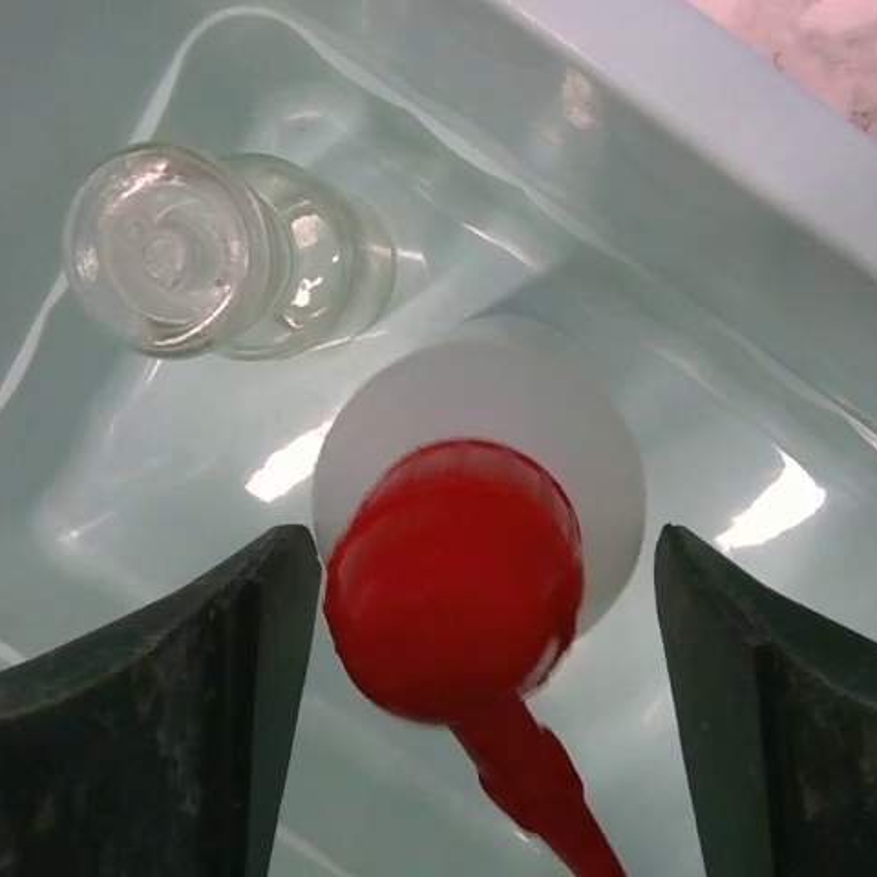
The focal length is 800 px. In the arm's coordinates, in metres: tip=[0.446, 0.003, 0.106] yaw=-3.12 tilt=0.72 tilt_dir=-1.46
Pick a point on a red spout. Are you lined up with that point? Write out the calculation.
Red spout: at (457, 558)
Where the gripper would land if lowered vertically: (485, 543)
Offset right in the image ≈ 0.004 m
Offset up in the image ≈ 0.015 m
Image right, in the arm's axes = (cos(yaw), sin(yaw)) = (cos(-3.12), sin(-3.12)) = (-1.000, -0.022)
Image up, in the arm's axes = (-sin(yaw), cos(yaw)) = (0.022, -1.000)
Move = offset right × image right + offset up × image up = 0.004 × (-1.000, -0.022) + 0.015 × (0.022, -1.000) = (-0.004, -0.015) m
New position = tip + move = (0.446, 0.003) + (-0.004, -0.015) = (0.442, -0.012) m
Distance to move = √((-0.004)² + (-0.015)²) = 0.016 m
Lined up (within 0.02 m)? 0.016 < 0.02, so yes
